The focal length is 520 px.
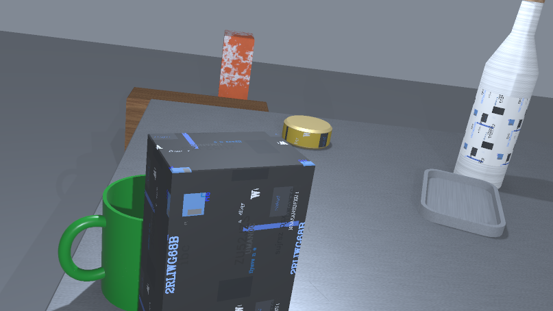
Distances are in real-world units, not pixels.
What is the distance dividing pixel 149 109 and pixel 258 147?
62.6cm

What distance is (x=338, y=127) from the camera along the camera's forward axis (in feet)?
3.340

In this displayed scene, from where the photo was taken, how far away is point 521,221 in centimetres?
72.5

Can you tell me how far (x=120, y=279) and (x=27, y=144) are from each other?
2.289 m

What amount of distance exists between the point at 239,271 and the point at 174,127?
548 mm

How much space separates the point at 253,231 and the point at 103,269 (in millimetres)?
164

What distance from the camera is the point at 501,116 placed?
77.8 centimetres

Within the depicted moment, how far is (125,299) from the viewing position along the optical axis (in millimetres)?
433

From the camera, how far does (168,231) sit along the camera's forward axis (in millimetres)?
329

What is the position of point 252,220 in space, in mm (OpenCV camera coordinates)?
(-17, 45, 355)

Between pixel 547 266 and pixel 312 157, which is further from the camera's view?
pixel 312 157

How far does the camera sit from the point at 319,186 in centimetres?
73.7

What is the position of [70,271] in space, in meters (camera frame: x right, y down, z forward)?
(-0.170, 0.096, 0.423)

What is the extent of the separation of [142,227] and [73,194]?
71.22 inches

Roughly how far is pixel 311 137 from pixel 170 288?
546 mm

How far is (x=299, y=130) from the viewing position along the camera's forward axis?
33.95 inches

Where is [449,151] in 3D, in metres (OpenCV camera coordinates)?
(0.324, -0.008, 0.976)

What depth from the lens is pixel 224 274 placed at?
0.363 m

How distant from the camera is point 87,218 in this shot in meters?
0.416
